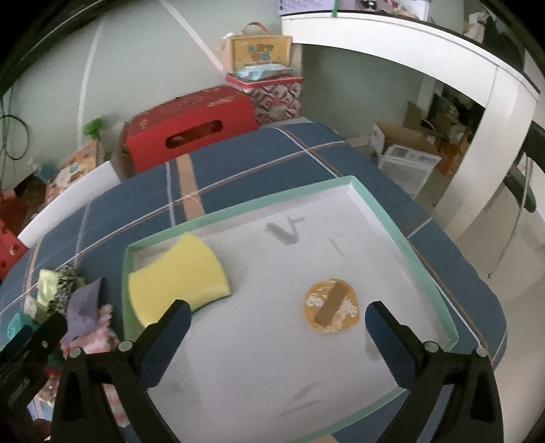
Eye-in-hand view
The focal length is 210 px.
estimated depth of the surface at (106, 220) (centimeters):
27
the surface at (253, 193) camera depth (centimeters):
28
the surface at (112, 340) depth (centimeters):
15
